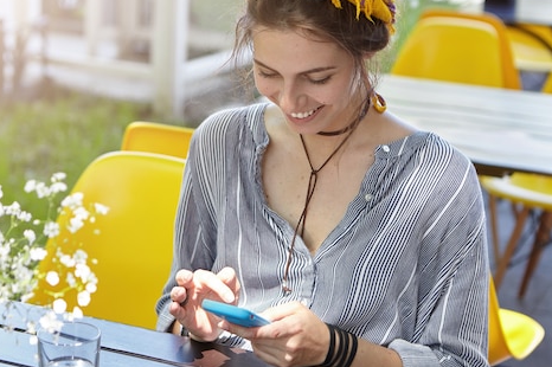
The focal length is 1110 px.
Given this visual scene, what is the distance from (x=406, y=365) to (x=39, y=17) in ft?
12.7

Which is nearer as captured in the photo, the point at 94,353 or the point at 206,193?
the point at 94,353

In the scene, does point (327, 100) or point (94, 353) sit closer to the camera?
point (94, 353)

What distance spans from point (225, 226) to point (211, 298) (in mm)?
257

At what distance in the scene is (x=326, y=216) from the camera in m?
2.02

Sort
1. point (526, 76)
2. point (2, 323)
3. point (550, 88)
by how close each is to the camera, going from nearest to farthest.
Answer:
point (2, 323) → point (550, 88) → point (526, 76)

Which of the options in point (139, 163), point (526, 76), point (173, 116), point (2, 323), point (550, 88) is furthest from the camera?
point (526, 76)

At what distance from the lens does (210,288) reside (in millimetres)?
1819

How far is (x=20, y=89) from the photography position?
5234 mm

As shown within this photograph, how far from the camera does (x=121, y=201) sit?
2411 mm

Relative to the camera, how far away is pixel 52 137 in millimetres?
5057

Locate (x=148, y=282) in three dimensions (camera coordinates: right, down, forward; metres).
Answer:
(-0.28, 0.21, 2.39)

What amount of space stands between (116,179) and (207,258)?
40 cm

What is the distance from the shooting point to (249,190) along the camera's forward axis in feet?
6.80

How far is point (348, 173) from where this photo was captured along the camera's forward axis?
2037 millimetres

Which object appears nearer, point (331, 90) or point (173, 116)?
point (331, 90)

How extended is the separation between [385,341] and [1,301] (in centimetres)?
81

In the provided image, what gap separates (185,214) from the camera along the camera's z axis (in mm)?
2124

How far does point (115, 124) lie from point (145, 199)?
3002 millimetres

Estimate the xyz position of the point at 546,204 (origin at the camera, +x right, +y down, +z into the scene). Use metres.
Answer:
(0.95, 0.07, 3.92)

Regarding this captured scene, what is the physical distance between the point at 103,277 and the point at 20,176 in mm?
2406

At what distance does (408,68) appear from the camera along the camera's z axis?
471 cm

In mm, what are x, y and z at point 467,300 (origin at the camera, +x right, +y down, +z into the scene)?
(330, 201, 1924)
